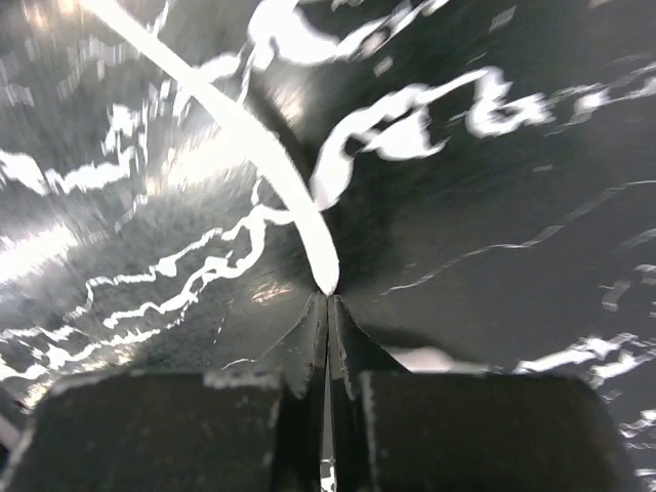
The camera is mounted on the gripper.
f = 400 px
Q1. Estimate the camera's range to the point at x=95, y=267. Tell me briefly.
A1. Somewhere near 15.2 centimetres.

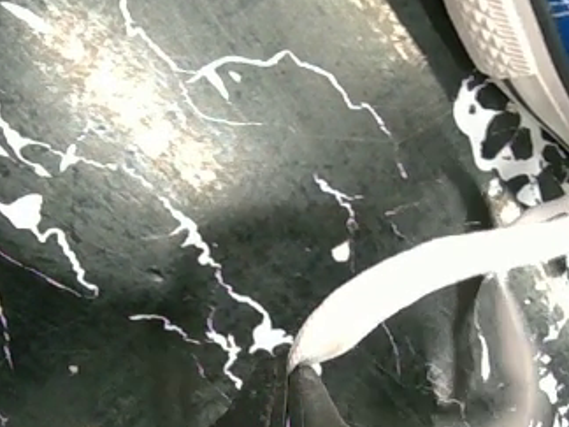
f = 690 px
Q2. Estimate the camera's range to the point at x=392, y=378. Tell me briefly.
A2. Somewhere near 20.7 centimetres.

